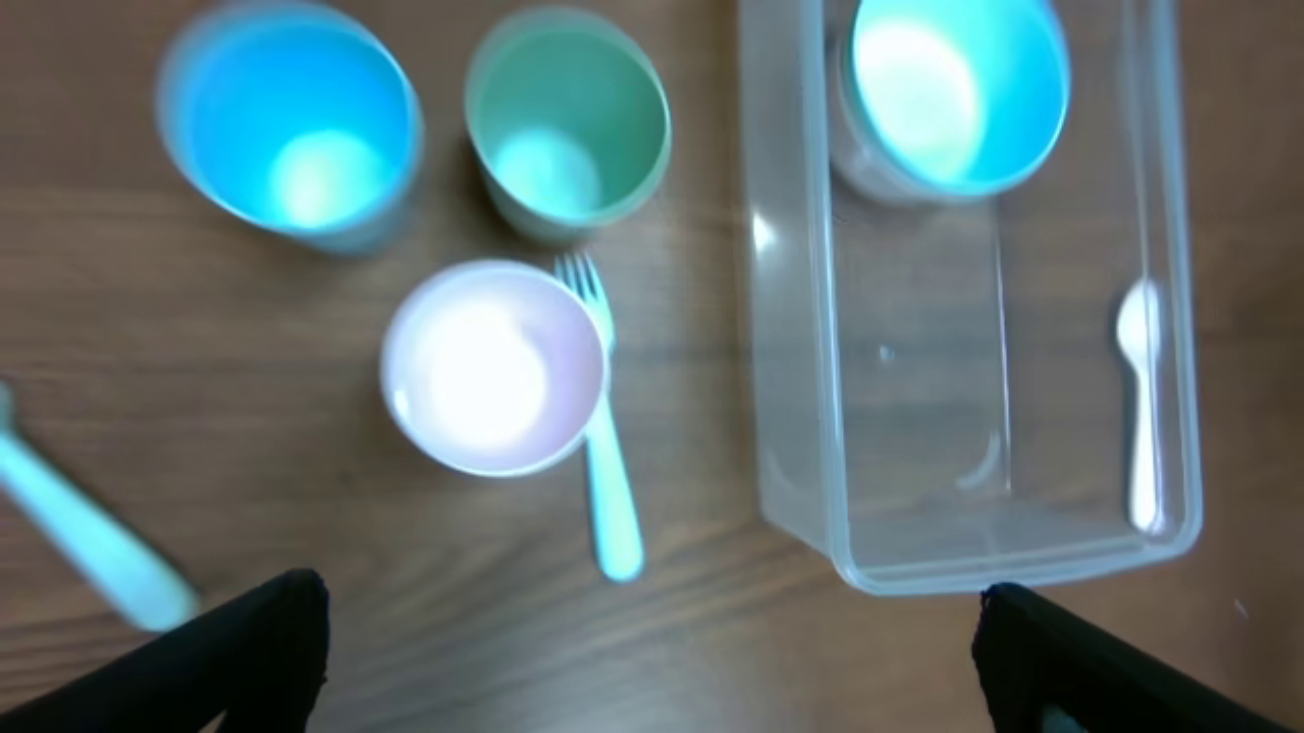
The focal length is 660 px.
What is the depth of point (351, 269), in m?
0.301
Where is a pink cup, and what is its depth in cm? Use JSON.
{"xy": [496, 369], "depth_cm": 31.0}
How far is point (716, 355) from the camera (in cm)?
34.5
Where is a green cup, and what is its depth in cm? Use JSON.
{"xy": [567, 108], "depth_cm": 30.4}
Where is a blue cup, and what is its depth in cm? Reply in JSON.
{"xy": [288, 98], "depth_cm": 25.7}
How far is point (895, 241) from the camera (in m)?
0.377
